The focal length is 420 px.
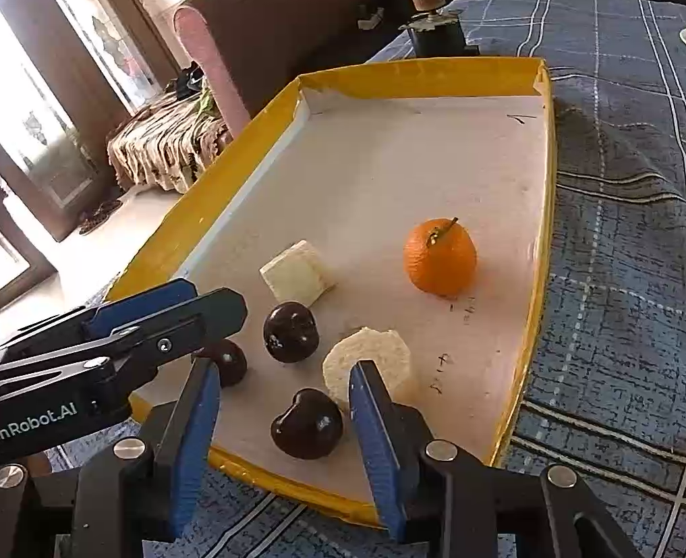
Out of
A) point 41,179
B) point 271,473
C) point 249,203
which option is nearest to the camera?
point 271,473

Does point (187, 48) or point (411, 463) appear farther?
point (187, 48)

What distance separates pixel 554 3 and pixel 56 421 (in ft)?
2.13

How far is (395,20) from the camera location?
1383 millimetres

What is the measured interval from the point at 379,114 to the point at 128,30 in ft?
10.12

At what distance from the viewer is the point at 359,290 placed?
0.22 m

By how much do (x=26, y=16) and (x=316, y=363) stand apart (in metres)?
3.15

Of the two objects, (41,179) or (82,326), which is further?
(41,179)

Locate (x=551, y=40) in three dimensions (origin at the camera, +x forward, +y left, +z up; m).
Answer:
(0.357, -0.239, 0.252)

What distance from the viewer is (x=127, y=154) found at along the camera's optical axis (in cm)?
205.7

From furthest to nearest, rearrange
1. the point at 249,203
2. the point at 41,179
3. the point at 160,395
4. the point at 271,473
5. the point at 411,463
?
the point at 41,179 > the point at 249,203 > the point at 160,395 > the point at 271,473 > the point at 411,463

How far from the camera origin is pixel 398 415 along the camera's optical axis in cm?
9.4

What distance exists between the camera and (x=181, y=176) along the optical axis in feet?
6.07

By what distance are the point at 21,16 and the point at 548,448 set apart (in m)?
3.25

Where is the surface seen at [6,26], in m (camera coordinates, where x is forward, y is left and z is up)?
(1.663, 2.148, 1.684)

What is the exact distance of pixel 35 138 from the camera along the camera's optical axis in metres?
2.12

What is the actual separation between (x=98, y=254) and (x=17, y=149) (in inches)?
41.64

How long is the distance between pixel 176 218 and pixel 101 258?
210.5 cm

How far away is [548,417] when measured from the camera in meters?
0.15

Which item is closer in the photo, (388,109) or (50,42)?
(388,109)

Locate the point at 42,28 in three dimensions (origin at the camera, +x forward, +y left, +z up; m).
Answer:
(1.874, 1.969, 1.717)

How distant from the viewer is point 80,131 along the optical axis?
92.08 inches

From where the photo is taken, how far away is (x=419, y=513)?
0.07m
